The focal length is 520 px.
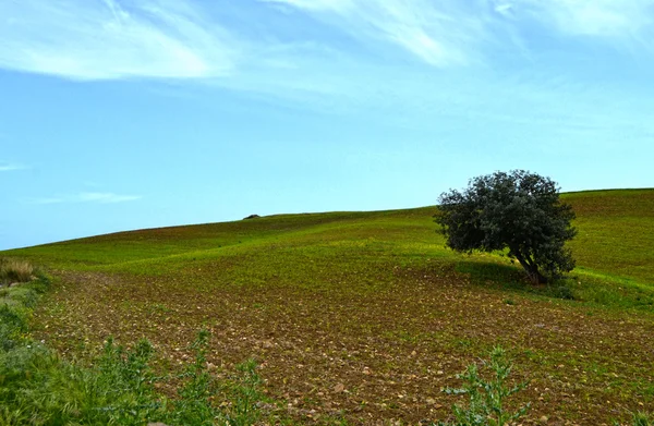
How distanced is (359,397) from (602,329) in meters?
12.6

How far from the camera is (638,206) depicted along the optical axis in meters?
62.1

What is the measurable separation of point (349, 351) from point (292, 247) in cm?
2686

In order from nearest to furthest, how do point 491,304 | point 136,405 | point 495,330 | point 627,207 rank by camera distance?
1. point 136,405
2. point 495,330
3. point 491,304
4. point 627,207

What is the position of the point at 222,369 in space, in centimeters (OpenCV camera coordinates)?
(-245, 370, 1235)

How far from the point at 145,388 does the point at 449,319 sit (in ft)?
42.9

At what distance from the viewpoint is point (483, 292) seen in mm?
25609

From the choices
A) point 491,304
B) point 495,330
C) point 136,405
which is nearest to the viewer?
point 136,405

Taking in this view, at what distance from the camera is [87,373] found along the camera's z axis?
852cm

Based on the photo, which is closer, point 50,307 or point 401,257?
point 50,307

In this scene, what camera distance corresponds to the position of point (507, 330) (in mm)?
18156

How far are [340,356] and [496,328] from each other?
711 cm

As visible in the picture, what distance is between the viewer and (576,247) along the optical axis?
43781 millimetres

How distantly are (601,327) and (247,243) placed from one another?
36.6m

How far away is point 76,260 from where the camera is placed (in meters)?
44.8

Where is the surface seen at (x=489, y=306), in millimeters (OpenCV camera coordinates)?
(6942, 3993, 22312)

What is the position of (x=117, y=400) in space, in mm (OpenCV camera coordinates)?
(-2945, 2631, 7352)

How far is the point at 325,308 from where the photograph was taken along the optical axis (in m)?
21.1

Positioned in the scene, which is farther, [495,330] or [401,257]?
[401,257]

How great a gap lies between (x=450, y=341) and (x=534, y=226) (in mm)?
13089

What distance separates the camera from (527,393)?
11.7 m

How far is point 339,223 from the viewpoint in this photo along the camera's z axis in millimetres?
69250

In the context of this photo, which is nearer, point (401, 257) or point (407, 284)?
point (407, 284)
